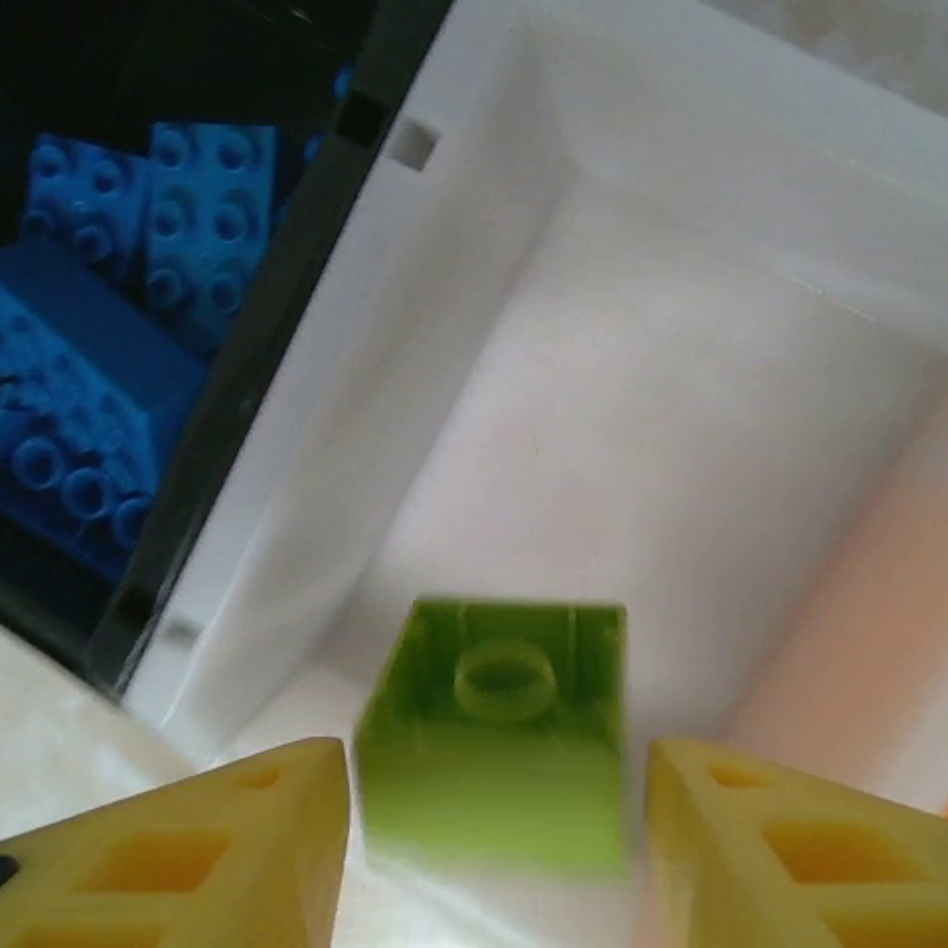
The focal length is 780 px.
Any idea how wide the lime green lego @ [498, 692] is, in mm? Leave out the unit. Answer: 33
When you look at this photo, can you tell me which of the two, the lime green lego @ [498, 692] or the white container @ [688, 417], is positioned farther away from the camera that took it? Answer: white container
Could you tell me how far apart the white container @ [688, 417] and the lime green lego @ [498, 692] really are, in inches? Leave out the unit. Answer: 4
